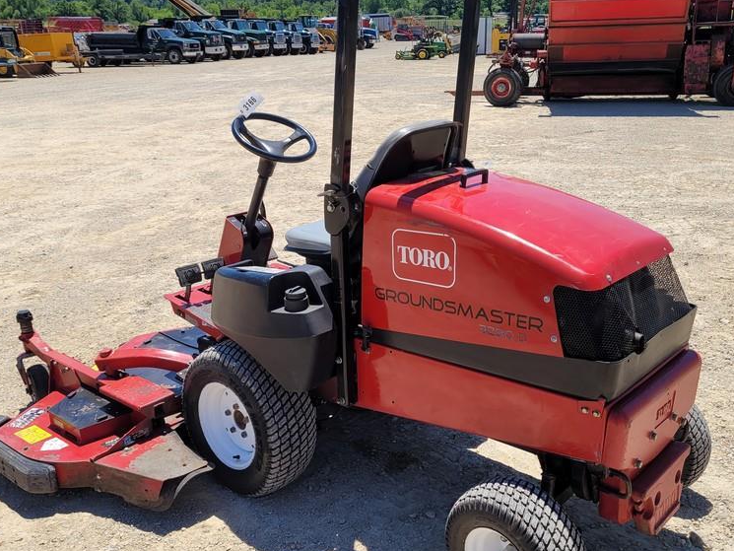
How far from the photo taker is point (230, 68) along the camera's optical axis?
89.1ft

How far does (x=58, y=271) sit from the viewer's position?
6071 mm

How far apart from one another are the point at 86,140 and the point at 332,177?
34.8 ft

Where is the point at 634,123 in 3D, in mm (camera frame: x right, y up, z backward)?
(4742, 2684, -12491)

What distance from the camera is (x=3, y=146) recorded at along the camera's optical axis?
11.6m

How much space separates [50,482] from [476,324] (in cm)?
197

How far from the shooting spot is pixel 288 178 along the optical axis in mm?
8913

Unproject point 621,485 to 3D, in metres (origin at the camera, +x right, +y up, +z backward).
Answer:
(0.86, -0.71, -2.38)

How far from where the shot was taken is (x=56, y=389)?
3.82m

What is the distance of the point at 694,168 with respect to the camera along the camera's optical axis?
351 inches

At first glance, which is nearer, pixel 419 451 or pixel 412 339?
pixel 412 339

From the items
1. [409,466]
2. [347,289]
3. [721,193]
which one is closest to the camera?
[347,289]

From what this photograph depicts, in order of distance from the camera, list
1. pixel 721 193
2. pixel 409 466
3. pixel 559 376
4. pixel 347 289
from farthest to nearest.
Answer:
pixel 721 193
pixel 409 466
pixel 347 289
pixel 559 376

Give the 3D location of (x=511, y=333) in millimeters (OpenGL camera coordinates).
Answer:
(481, -193, -2356)

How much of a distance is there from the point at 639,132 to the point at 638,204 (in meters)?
4.84

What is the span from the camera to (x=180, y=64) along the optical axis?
30799 mm

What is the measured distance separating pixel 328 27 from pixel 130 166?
36164 millimetres

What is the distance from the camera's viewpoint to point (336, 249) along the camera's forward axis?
275 centimetres

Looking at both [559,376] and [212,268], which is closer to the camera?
[559,376]

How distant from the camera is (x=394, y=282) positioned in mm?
2635

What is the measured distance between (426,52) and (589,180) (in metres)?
25.4

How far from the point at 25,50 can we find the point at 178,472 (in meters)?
28.0

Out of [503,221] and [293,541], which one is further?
[293,541]
